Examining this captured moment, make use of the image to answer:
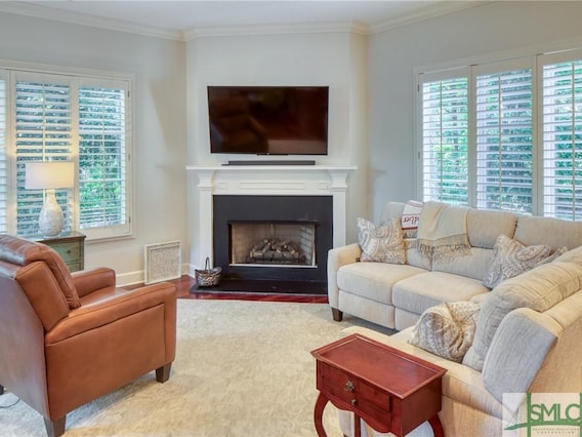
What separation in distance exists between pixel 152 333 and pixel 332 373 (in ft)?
4.33

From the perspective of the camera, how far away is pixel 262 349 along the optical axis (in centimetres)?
337

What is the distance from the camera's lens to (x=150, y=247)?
5203 mm

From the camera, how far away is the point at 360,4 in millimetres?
4342

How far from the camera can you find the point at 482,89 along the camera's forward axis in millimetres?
4182

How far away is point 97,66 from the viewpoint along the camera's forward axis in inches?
185

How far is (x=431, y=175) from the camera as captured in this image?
464cm

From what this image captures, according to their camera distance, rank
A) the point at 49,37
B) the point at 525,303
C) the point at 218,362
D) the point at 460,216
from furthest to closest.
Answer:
the point at 49,37 > the point at 460,216 > the point at 218,362 > the point at 525,303

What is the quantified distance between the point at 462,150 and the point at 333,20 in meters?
1.91

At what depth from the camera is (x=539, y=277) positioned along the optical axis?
179 centimetres

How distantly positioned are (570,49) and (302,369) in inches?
126

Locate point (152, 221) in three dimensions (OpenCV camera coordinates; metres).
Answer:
(-1.62, 0.03, 5.25)

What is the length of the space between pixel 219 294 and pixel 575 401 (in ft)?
11.3

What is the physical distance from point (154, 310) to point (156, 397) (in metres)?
0.52

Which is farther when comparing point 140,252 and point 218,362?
point 140,252

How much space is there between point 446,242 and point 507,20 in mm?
2032

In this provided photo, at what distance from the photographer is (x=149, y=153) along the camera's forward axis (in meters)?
5.14

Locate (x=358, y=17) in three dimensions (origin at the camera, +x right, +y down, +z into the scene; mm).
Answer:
(696, -2082, 4726)

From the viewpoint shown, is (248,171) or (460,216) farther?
(248,171)

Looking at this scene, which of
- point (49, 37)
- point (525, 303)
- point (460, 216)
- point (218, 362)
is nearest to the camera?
point (525, 303)

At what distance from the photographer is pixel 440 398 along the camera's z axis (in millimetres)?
1780

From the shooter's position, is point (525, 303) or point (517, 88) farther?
point (517, 88)

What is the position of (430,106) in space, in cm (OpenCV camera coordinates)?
(141, -113, 461)
